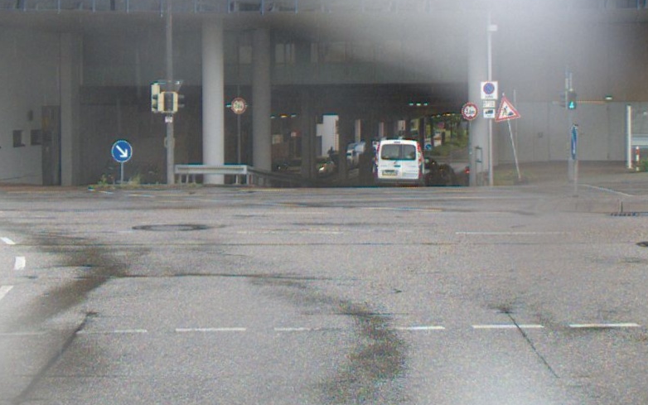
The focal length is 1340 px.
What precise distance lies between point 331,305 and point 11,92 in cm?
4483

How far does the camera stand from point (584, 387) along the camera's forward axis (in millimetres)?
7574

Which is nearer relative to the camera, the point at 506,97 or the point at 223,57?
the point at 506,97

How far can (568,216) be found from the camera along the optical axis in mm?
21429

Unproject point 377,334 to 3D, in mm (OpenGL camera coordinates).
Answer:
(357, -850, -9262)

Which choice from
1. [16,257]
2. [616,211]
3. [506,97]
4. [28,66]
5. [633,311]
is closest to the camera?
[633,311]

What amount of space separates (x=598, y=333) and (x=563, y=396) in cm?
207

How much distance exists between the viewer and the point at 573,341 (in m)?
9.08

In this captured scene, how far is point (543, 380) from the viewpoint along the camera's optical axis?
771 cm

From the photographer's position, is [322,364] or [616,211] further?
[616,211]

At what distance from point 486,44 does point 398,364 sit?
143ft

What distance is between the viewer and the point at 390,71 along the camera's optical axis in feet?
187

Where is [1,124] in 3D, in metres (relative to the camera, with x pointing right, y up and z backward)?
(-12.92, 2.95, -52.75)

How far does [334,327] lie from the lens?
31.5 ft

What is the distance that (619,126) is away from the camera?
55.6m

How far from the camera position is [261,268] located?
13705mm

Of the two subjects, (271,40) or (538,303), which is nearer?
(538,303)

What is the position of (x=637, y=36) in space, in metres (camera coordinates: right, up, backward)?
(12.59, 6.45, -55.14)

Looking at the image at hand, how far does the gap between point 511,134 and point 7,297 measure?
4644 cm

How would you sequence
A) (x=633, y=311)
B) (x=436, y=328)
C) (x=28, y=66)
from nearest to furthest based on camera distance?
1. (x=436, y=328)
2. (x=633, y=311)
3. (x=28, y=66)

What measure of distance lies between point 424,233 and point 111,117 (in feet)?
161

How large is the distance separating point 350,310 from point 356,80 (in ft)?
155

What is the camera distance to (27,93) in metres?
55.2
